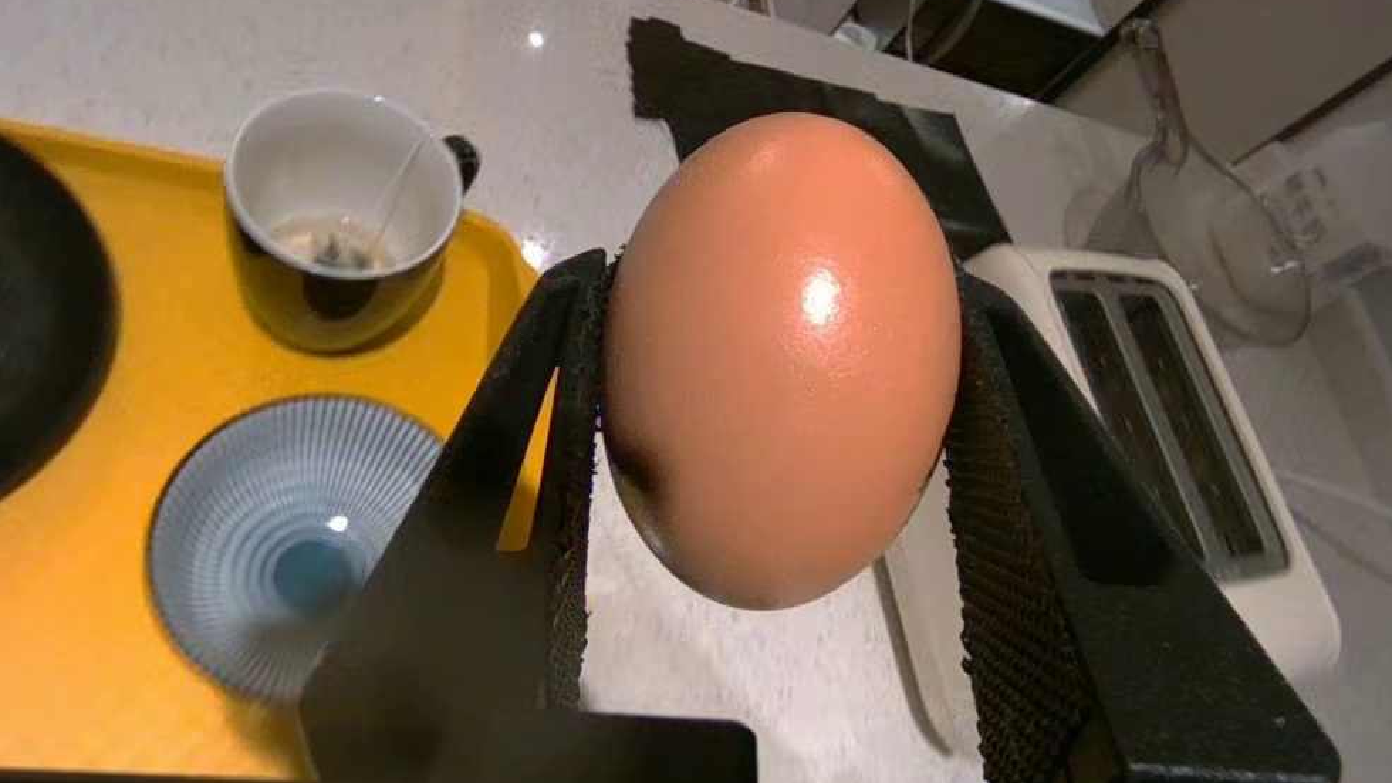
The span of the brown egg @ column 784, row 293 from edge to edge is 42 millimeters.
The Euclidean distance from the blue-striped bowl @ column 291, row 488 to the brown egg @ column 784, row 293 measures 289 millimeters.
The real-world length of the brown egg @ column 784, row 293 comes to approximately 61 millimeters.
